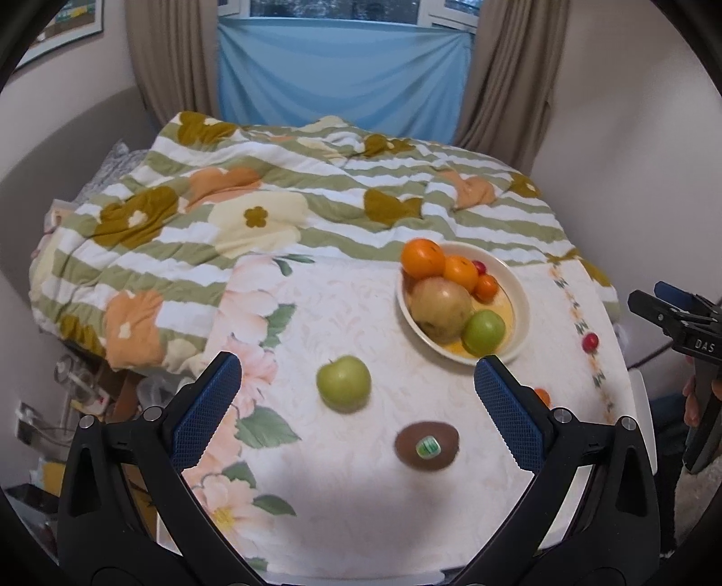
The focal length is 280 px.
Calculate the distance from the spot at [284, 159] to the spot at [544, 272]. (Unit: centimetres) Answer in a sentence.
The actual distance between the spot at [284, 159] and the spot at [544, 272] is close to 81.6 cm.
Do you think the spot at [310, 376] or the spot at [299, 57] is closer to the camera? Answer in a sentence.
Weighing the spot at [310, 376] against the spot at [299, 57] for camera distance, the nearer is the spot at [310, 376].
how far is it the spot at [310, 376] to the spot at [187, 332]
(Unit: centimetres) Answer in a sentence.
The spot at [310, 376] and the spot at [187, 332] are 37.5 cm apart.
